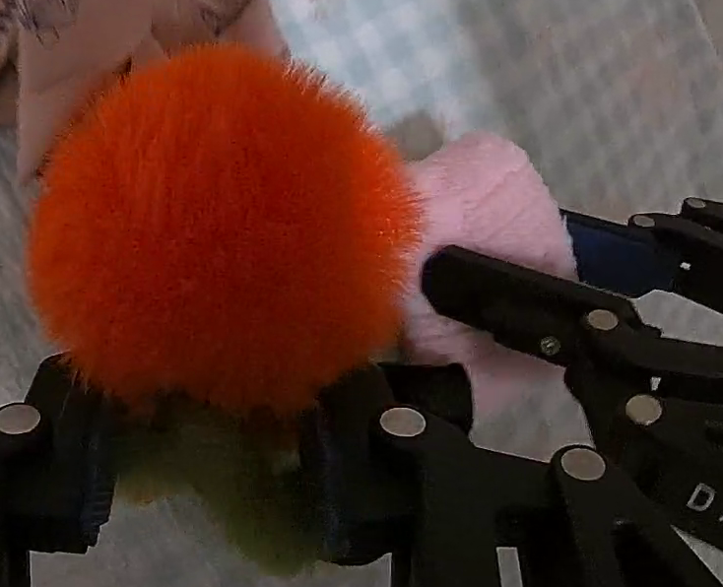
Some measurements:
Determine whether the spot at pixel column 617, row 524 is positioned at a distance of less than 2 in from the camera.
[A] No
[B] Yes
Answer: A
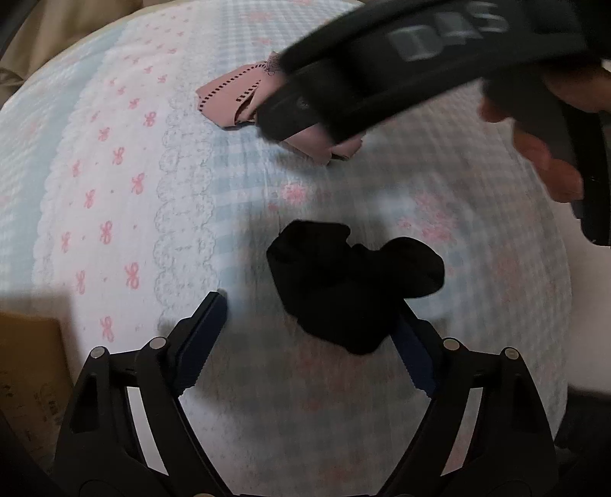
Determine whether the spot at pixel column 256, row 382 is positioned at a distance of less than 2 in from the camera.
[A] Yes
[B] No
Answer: B
